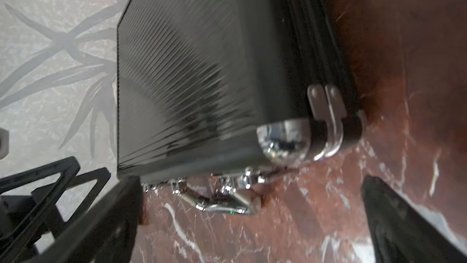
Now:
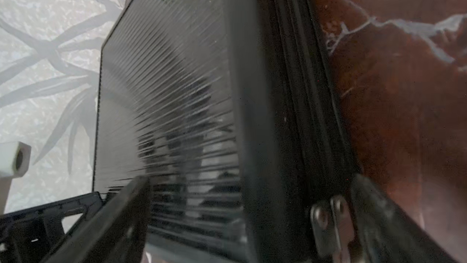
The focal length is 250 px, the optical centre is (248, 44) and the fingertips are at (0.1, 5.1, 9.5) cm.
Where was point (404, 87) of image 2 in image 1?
out of view
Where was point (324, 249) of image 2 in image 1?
[319, 115]
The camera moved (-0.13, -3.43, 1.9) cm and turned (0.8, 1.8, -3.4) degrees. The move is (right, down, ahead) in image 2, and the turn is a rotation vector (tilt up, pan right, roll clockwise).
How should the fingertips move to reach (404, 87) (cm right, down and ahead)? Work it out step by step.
In image 1: out of view, so can't triangulate
Estimated depth ≈ 11.5 cm
Right of the camera ≈ 7.2 cm
Down from the camera ≈ 1.8 cm
Offset = (right, down, depth) - fingertips = (7.2, 1.8, 11.5) - (0.1, 5.1, 9.5) = (7.1, -3.3, 2.0) cm
Between the fingers? no
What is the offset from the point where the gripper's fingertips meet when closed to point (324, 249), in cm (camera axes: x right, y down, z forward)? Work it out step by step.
In image 1: (319, 115)
Lens distortion: small
Corrected for the turn = (319, 115) rotated by (-0.8, -1.8, 3.4) degrees = (306, 122)
Parallax in y = 122 - 249 = -127 px
Pixels from centre = 122 - 44 = 78 px
Depth = (focal length × move down - pixels from centre × move ahead) / parallax = (250 × (-3.43) - 78 × 1.9) / (-127) = (-857.5 - 148.2) / (-127) = -1005.7 / (-127) = 7.9 cm
Right of the camera ≈ 2.4 cm
Down from the camera ≈ 6.1 cm
Offset = (right, down, depth) - fingertips = (2.4, 6.1, 7.9) - (0.1, 5.1, 9.5) = (2.3, 1.0, -1.6) cm
Between the fingers? maybe
